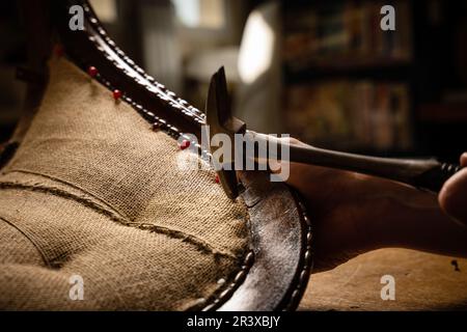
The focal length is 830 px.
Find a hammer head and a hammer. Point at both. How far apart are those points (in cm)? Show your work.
Hammer head: at (223, 127), depth ≈ 72.5 cm
Hammer: at (313, 155), depth ≈ 70.4 cm
Offset in the image plane ≈ 8.1 cm
Depth offset = 72.5 - 70.4 = 2.1 cm
Distance = √(offset in the image plane² + depth offset²) = √(8.1² + 2.1²) = 8.4 cm
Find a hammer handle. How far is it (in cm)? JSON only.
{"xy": [372, 164], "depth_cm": 68.1}
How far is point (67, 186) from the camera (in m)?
0.831
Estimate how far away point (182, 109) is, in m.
0.886
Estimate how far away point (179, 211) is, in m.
0.792
